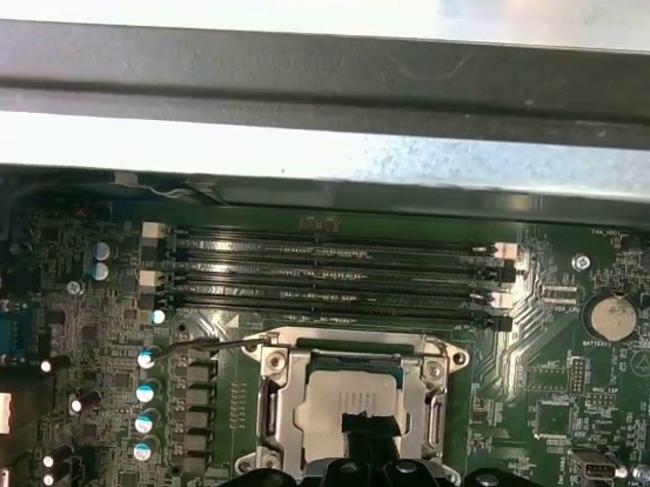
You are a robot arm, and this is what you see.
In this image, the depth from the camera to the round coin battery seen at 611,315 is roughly 7.9 in.
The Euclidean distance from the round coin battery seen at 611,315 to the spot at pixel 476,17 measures 7.4 in.
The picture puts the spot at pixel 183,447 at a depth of 8.4 in.
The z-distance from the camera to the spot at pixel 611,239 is 8.2 in.
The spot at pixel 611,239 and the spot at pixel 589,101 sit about 7.0 in from each other.
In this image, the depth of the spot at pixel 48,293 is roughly 8.6 in.
